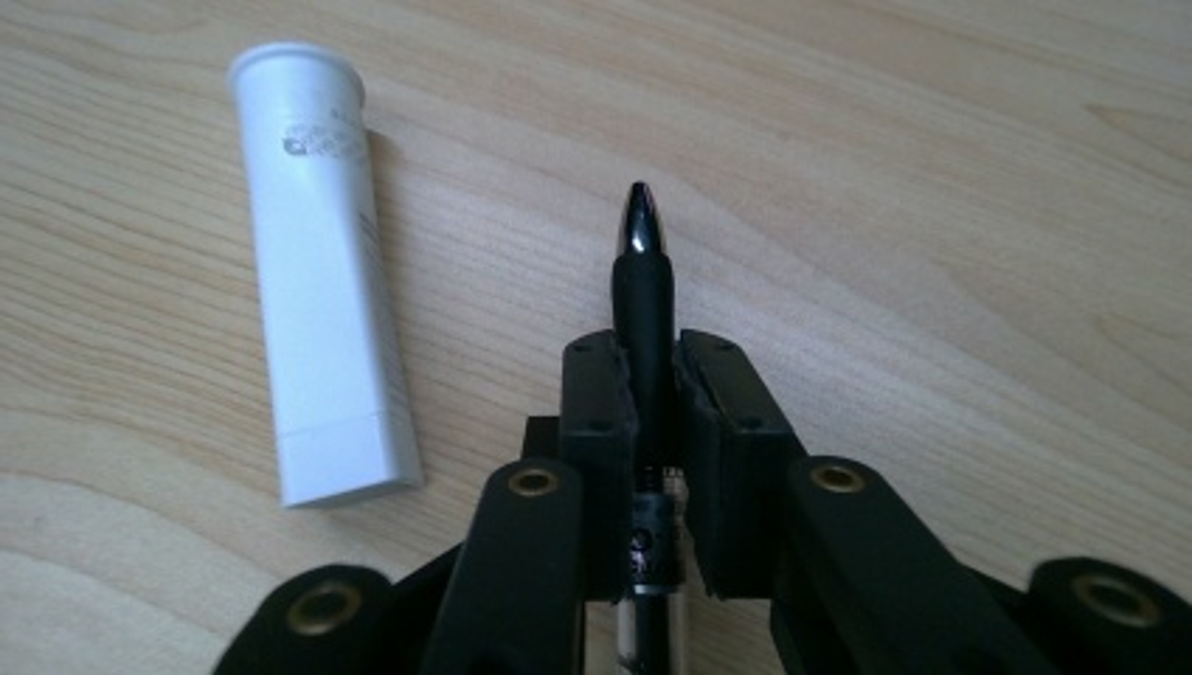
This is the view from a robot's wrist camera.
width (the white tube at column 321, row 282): 2.1 centimetres
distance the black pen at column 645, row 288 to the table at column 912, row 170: 8.3 centimetres
